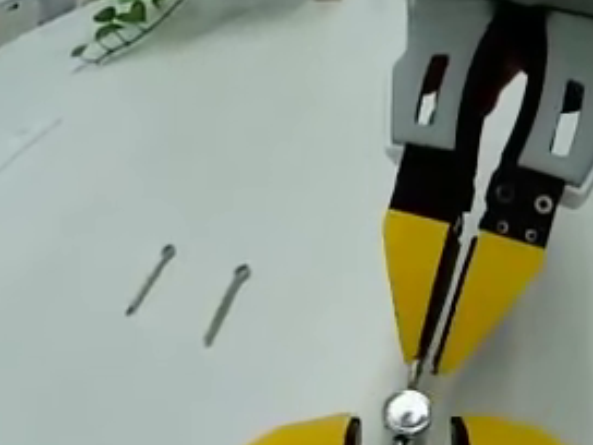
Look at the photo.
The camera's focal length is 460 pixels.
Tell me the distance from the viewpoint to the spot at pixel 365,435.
Approx. 0.169m
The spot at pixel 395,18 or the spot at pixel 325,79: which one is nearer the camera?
The spot at pixel 325,79
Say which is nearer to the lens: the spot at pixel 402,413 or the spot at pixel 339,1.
The spot at pixel 402,413
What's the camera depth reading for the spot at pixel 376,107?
Approx. 0.398m
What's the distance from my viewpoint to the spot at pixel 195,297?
Approx. 0.237m
